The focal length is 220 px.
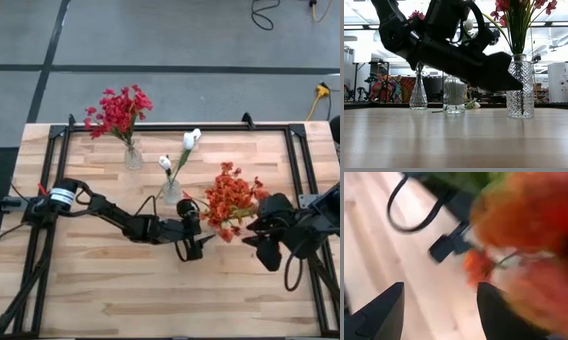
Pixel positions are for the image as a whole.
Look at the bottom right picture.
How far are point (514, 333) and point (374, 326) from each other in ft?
0.146

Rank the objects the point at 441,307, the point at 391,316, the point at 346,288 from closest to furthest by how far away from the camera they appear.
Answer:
the point at 391,316
the point at 441,307
the point at 346,288

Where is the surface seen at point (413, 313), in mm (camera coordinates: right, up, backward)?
(-81, -108, -407)

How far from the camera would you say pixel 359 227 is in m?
0.491

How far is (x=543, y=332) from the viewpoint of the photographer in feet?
0.211

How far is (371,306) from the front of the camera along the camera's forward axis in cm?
7.4

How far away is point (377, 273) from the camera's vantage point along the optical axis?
0.446m

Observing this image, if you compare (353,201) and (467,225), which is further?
(353,201)

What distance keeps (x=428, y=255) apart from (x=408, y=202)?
13.9 centimetres

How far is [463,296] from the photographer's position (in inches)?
15.73

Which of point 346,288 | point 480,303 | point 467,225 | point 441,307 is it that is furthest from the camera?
point 346,288

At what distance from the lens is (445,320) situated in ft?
1.289

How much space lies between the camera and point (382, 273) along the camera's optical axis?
17.48 inches

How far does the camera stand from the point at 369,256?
46.2 cm

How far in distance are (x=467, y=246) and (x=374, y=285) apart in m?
0.230

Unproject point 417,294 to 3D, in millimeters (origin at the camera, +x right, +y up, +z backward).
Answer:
(-75, -75, -417)

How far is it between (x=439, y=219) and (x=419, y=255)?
8.4cm

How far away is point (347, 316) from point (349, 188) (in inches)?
12.68

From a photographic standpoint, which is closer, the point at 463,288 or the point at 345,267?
the point at 463,288

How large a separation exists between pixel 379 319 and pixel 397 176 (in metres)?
0.507

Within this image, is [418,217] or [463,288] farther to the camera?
[418,217]

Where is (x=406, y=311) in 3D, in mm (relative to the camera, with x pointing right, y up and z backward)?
(-96, -107, -410)

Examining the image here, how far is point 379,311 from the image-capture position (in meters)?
0.071
